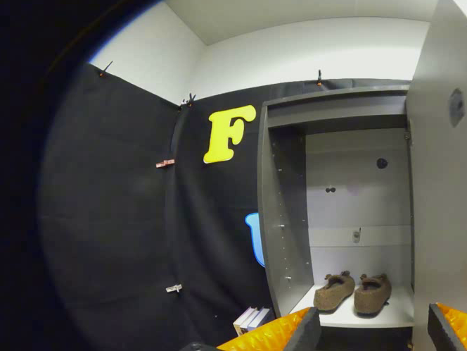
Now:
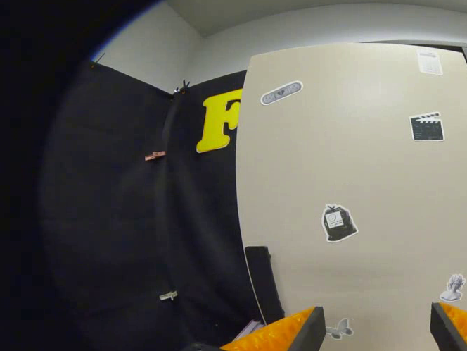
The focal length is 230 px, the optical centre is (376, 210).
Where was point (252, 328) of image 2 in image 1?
[249, 315]
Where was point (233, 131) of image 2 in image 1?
[237, 146]
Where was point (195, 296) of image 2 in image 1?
[198, 289]
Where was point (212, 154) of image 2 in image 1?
[218, 165]
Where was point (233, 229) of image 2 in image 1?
[236, 231]
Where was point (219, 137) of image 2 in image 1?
[224, 151]
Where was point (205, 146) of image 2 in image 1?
[211, 158]
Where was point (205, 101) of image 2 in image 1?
[211, 116]
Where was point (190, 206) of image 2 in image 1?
[197, 210]
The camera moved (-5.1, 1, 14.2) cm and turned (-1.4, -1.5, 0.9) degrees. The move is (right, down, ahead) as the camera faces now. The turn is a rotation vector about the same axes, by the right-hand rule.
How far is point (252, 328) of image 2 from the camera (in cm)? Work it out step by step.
Match in image 1: (249, 315)
Lens distortion: too large to triangulate
Estimated depth: about 48.4 cm
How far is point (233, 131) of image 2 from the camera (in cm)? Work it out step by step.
Match in image 1: (237, 146)
Lens distortion: too large to triangulate
Estimated depth: about 67.2 cm
